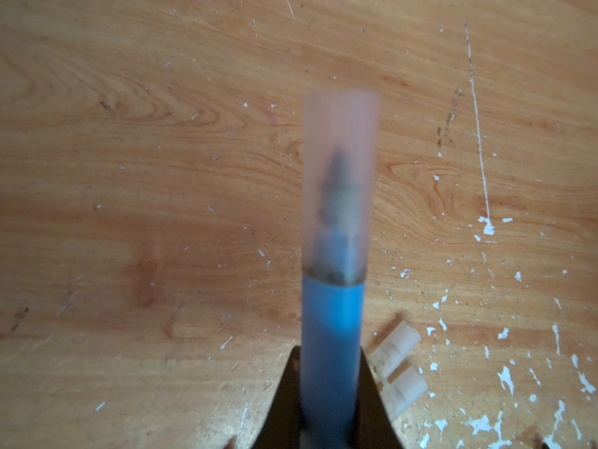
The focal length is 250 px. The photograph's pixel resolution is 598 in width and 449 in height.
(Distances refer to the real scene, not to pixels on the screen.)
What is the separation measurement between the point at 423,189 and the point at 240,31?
173 millimetres

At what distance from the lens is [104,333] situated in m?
0.150

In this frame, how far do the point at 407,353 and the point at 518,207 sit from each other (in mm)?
152

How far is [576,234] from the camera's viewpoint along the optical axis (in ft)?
0.669

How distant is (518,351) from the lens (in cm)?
18.4

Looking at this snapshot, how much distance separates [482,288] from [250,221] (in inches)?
7.14

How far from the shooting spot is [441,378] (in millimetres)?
173

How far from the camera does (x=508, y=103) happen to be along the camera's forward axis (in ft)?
0.682

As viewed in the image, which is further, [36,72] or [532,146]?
[532,146]

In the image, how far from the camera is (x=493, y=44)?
0.213m

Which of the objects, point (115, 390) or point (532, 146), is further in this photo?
point (532, 146)

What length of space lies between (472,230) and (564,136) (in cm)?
14.2

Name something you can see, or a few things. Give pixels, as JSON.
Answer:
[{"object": "blue pen", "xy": [330, 323]}, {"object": "translucent pen cap", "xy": [340, 155]}]

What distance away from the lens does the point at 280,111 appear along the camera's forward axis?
177mm

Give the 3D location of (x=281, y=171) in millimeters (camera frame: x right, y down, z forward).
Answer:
(-11, -34, 173)

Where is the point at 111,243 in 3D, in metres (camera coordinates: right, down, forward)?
(-0.106, 0.010, 0.155)

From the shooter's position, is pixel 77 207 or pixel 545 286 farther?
pixel 545 286

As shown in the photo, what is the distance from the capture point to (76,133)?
0.159m
